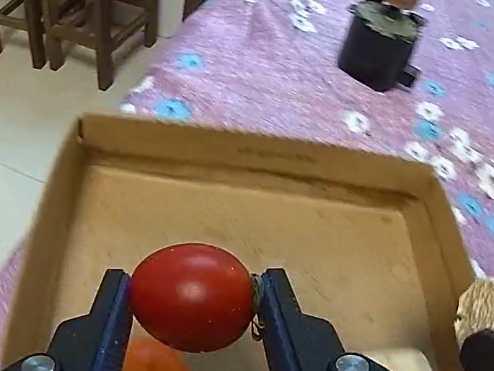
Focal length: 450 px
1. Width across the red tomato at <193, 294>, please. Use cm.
Something like 3.2 cm.
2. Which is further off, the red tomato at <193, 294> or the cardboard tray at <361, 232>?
The cardboard tray is deeper.
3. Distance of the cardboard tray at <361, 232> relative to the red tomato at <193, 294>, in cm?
Looks like 16.2 cm.
